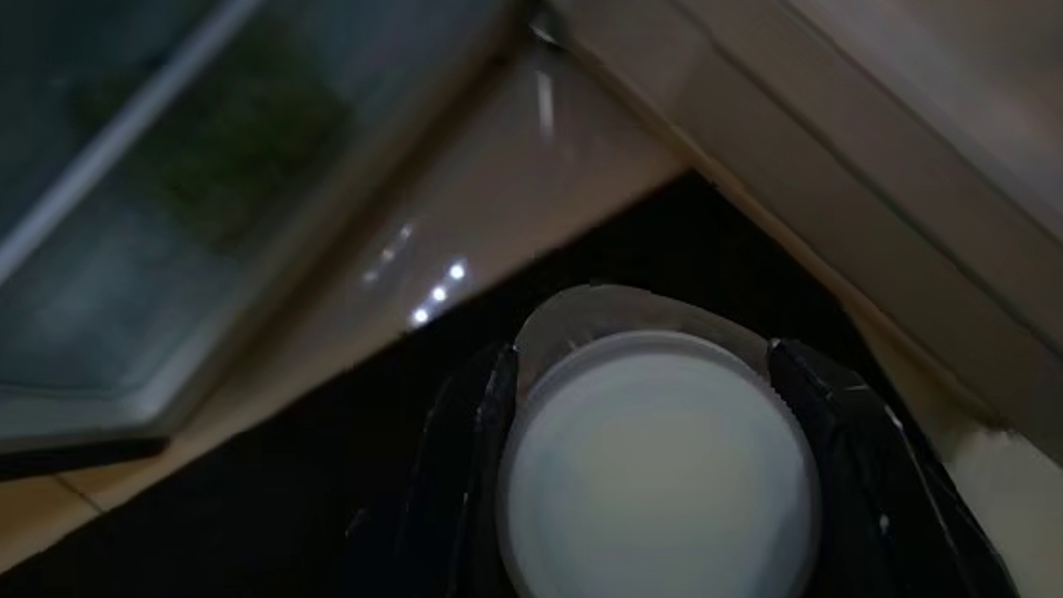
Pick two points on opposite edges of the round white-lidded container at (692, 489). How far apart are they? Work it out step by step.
Real size ≈ 3.4 cm
Opposite edges: (500, 465), (820, 506)
Size in pixels = √((820 - 500)² + (506 - 465)²) = 323 px
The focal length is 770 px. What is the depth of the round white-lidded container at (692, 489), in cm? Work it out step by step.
Depth = focal length · real size / size in pixels = 770 · 3.4 / 323 = 8.1 cm
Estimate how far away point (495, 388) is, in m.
0.089
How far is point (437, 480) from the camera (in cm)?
7.4
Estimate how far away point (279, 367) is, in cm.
62.0
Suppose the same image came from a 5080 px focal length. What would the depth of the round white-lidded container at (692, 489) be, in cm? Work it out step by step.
Depth = focal length · real size / size in pixels = 5080 · 3.4 / 323 = 53.5 cm
